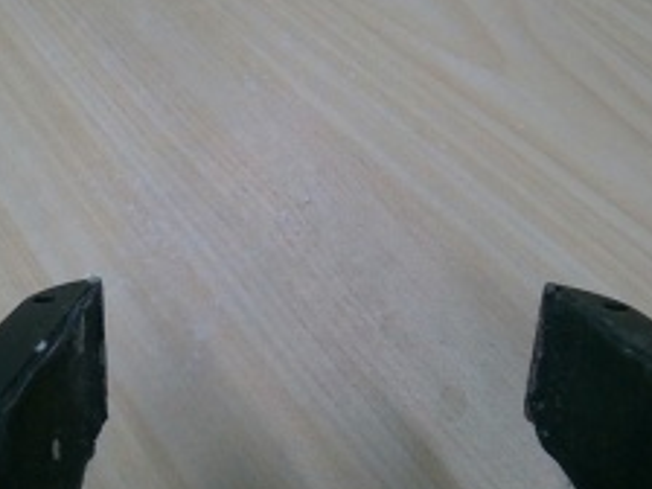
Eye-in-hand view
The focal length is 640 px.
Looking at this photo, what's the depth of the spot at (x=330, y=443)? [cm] Around 12.9 centimetres.
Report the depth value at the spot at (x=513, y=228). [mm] Roughly 160 millimetres from the viewpoint.
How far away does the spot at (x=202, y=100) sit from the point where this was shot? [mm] It's roughly 170 millimetres from the lens.
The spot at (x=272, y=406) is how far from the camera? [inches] I'd estimate 5.2 inches.
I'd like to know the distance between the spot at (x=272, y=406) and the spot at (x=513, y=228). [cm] roughly 7.3 centimetres
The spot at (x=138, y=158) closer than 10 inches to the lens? yes
